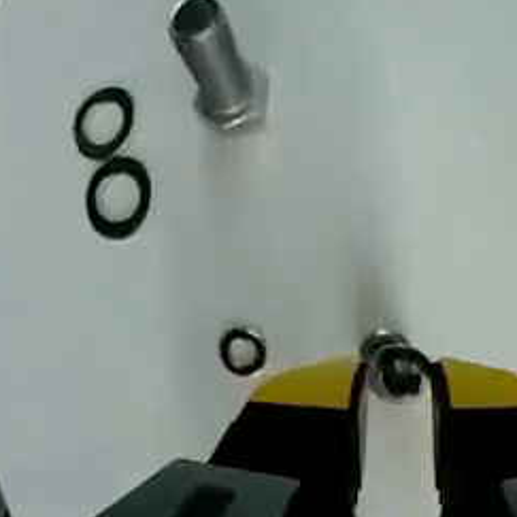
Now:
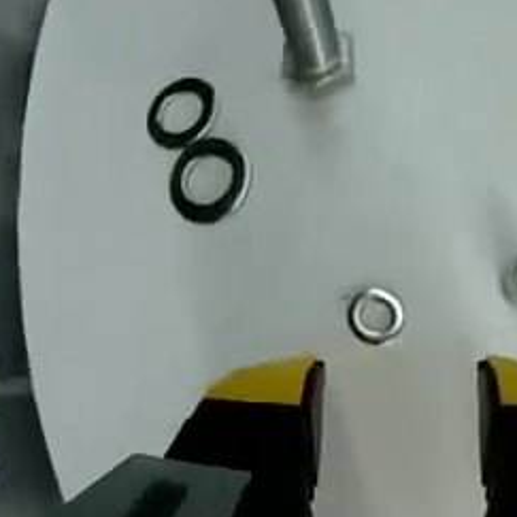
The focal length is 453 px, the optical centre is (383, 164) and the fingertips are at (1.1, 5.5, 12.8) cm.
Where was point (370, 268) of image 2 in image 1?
[246, 309]
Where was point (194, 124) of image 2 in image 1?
[114, 138]
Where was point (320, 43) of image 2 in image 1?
[229, 90]
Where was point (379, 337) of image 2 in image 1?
[246, 369]
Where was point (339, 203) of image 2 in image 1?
[228, 245]
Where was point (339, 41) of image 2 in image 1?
[251, 85]
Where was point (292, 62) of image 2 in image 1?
[204, 100]
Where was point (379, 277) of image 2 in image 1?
[252, 318]
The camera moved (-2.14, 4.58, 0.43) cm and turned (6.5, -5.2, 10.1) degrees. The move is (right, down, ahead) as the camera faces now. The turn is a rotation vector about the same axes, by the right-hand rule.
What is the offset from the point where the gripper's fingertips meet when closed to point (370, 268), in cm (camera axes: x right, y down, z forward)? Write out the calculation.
Same point in image 1: (246, 309)
Lens distortion: too large to triangulate
Estimated depth ≈ 15.4 cm
Right of the camera = (x − centre x) × depth / focal length = (370 − 383) × 15.4 / 453 = -0.4 cm
Down from the camera = (y − centre y) × depth / focal length = (268 − 164) × 15.4 / 453 = 3.5 cm
Offset = (right, down, depth) − fingertips = (-0.4, 3.5, 15.4) − (1.1, 5.5, 12.8) = (-1.5, -2.0, 2.6) cm
Between the fingers? no
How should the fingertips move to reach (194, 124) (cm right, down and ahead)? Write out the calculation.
Same point in image 1: (114, 138)
Lens distortion: significant, but it mostly cancels in the depth
Corrected for the turn = (114, 138) rotated by (-6.5, 5.2, -10.1) degrees = (169, 231)
Shift in y = 231 − 124 = 107 px
Pixels from centre = 231 − 164 = 67 px
Depth = (focal length × move down − pixels from centre × move ahead) / shift = (453 × 4.58 − 67 × 0.43) / 107 = (2074.74 − 28.81) / 107 = 2045.93 / 107 = 19.1 cm
Right of the camera ≈ -8.5 cm
Down from the camera ≈ -1.8 cm
Offset = (right, down, depth) − fingertips = (-8.5, -1.8, 19.1) − (1.1, 5.5, 12.8) = (-9.6, -7.3, 6.3) cm
Between the fingers? no
